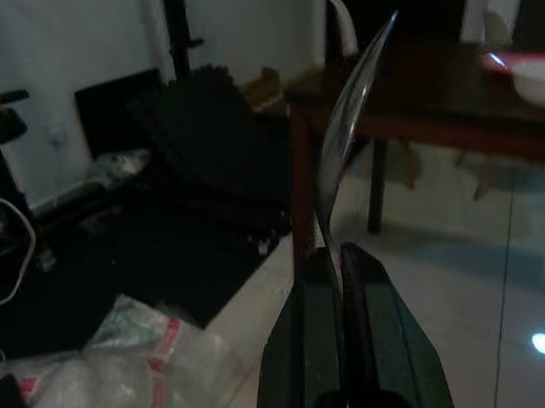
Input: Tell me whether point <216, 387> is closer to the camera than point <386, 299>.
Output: no
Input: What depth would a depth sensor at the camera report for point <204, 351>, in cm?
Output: 99.9
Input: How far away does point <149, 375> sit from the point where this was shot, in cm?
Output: 87.2
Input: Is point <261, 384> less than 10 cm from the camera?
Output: yes
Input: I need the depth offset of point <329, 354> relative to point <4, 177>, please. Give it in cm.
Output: -119.5
